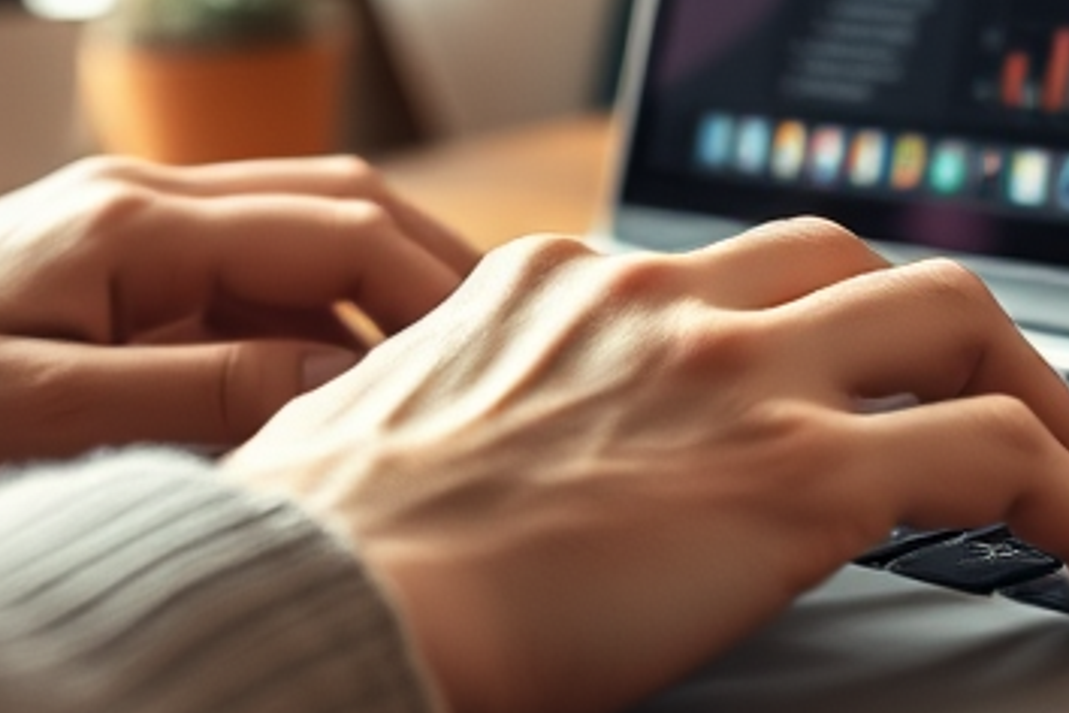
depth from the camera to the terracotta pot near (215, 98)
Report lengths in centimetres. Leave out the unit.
134.8

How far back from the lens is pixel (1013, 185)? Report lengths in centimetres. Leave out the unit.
81.1

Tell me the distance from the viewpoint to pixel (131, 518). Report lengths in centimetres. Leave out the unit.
61.3

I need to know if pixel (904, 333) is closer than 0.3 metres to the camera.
no

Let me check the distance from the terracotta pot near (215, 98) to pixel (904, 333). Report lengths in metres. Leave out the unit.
0.714

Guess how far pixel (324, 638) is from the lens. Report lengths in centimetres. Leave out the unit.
60.5

